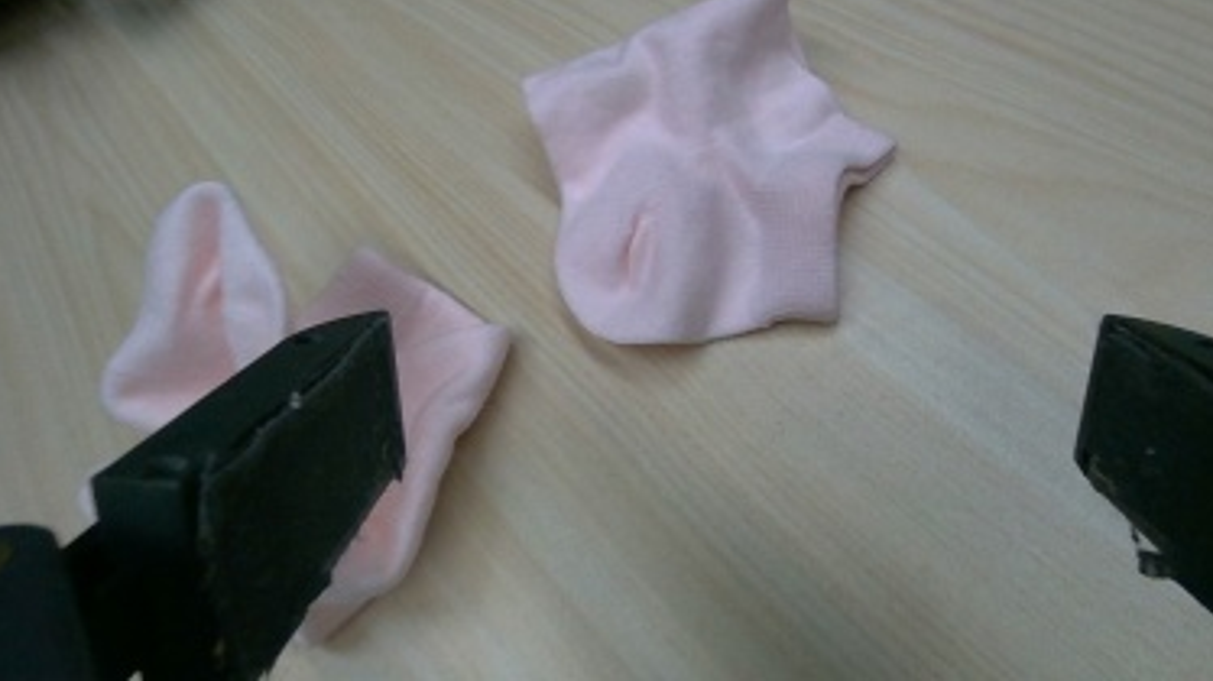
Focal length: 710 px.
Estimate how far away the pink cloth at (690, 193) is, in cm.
18.4
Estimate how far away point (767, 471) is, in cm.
15.1
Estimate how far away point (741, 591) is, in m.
0.14
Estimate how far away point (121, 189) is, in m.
0.23
